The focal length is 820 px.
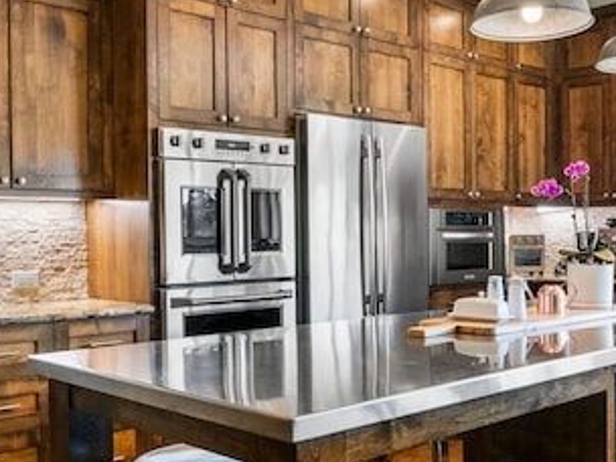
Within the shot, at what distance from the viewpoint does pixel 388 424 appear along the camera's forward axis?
4.57 ft

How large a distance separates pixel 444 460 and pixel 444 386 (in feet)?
4.35

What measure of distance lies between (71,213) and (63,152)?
0.39 metres

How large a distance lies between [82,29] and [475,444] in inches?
106

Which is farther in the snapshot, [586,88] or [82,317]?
[586,88]

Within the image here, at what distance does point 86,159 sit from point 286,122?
0.98 meters

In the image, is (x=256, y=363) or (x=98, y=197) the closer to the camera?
(x=256, y=363)

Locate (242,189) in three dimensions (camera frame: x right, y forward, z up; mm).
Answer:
(-299, 3875, 191)

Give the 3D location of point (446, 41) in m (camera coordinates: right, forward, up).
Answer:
(0.86, 5.02, 1.16)

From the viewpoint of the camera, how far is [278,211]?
4.02m

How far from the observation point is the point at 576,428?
1.99m

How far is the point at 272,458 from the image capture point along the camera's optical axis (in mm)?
1308

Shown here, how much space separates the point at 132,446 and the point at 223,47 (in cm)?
186

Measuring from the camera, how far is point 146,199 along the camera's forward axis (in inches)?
144

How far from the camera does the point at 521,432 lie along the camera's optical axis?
83.7 inches

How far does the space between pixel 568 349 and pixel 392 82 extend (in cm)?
304

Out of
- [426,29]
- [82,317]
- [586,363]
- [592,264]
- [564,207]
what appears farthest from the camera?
[564,207]

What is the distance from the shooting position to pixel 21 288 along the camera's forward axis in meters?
3.91

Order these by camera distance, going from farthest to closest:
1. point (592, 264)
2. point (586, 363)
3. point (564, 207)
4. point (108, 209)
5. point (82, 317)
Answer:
point (564, 207) > point (108, 209) > point (82, 317) > point (592, 264) > point (586, 363)

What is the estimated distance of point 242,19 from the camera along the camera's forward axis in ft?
13.2

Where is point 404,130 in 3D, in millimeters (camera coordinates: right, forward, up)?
(549, 4605, 564)

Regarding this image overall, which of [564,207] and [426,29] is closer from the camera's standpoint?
[426,29]

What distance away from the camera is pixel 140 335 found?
3565 millimetres
